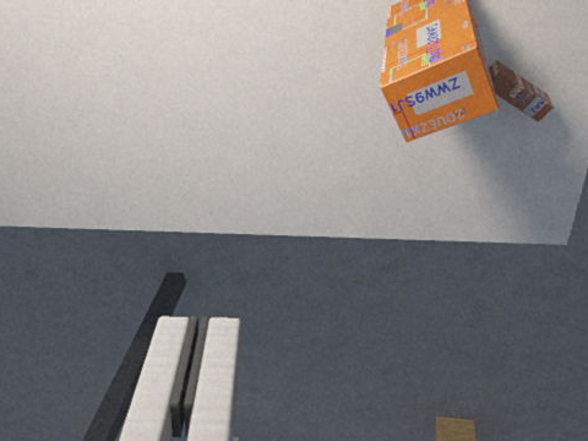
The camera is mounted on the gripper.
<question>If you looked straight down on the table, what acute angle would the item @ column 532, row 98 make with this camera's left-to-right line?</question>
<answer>30°</answer>
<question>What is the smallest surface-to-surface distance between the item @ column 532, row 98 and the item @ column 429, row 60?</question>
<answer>5.0 cm</answer>
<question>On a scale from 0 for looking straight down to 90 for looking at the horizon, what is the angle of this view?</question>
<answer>40°</answer>
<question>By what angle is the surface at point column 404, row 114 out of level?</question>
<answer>0°</answer>
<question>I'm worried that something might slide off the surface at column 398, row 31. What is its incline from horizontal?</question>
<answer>90°</answer>
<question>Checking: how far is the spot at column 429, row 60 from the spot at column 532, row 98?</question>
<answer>22.7 cm</answer>
